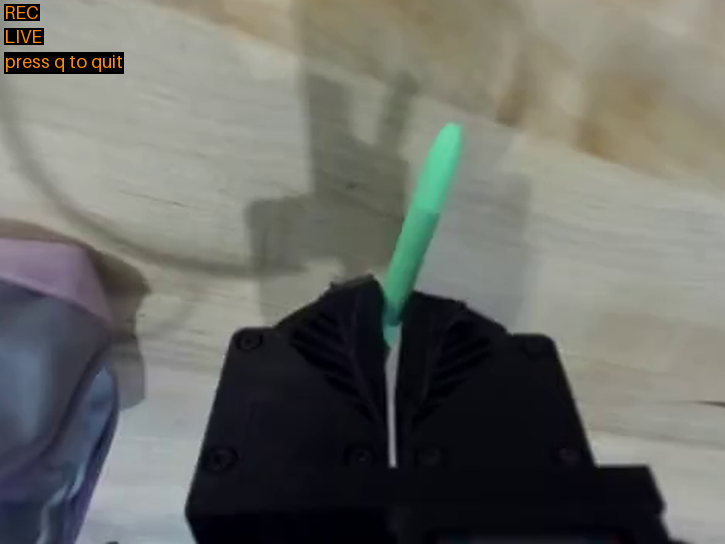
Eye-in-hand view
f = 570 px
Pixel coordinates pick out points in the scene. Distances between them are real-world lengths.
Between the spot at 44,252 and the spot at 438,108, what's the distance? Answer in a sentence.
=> They're about 141 mm apart.
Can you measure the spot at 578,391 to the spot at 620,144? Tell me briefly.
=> Estimated: 131 mm.
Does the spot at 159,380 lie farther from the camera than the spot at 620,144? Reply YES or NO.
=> YES.
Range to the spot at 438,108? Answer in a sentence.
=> It's roughly 190 mm from the lens.
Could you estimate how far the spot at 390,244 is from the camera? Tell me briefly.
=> Roughly 218 mm from the viewpoint.
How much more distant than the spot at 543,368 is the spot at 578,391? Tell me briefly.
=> 129 mm, approximately.
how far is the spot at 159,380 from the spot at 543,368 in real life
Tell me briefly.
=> Around 159 mm.
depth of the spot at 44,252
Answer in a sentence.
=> The camera is 195 mm from the spot at 44,252.
